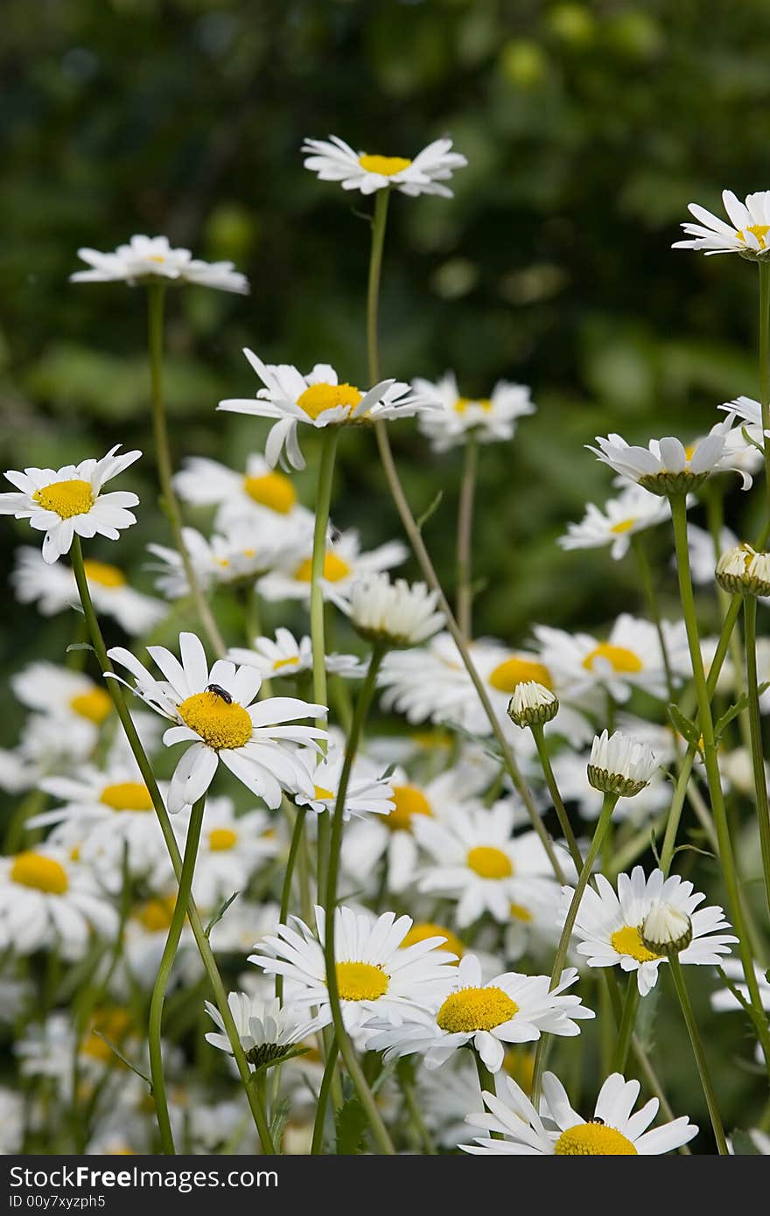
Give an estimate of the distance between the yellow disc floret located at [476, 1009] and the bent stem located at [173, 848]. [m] 0.074 metres
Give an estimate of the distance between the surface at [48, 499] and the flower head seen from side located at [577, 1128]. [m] 0.178 metres
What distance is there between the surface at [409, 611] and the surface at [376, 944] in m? 0.079 metres
